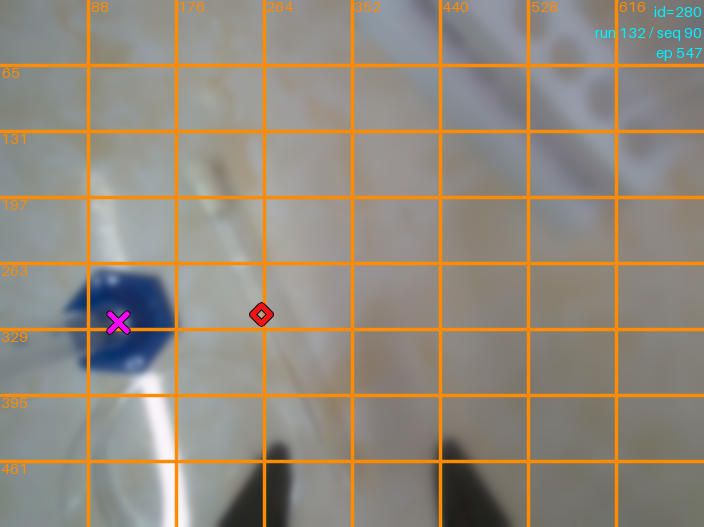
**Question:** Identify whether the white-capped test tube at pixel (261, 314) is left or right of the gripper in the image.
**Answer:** left

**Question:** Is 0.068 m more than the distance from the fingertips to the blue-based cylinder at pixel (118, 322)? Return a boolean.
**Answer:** false

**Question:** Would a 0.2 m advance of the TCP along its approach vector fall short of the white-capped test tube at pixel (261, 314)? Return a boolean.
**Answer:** false

